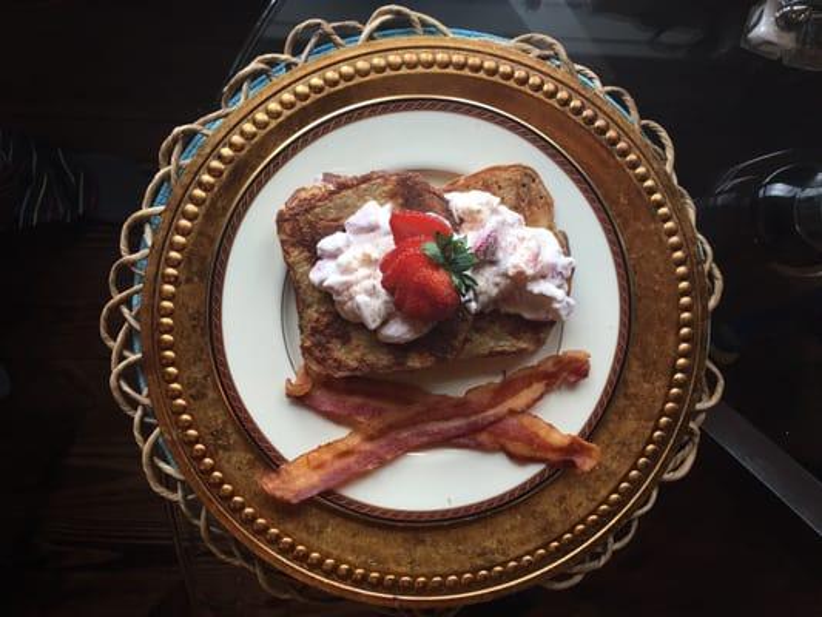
Q: how long the sliced strawberry at [417, 225] is?
A: Roughly 3.4 centimetres.
Q: Ignore everything else; how wide is the red strawberry at [427, 275]?
A: Roughly 4.7 centimetres.
Q: is the white plate at [278, 323] thinner than 30 centimetres across
A: Yep.
Q: Find the distance between the french toast at [406, 193] and the camera.
A: Roughly 67.0 centimetres.
Q: How far apart are the white plate at [278, 323] and the french toast at [406, 193] in real space, point to point?
A: Roughly 10.4 centimetres.
Q: Can you estimate how wide the french toast at [406, 193] actually is?
A: Roughly 15.8 centimetres.
Q: how wide is the decorative gold platter, more than 70 centimetres?
A: Nope.
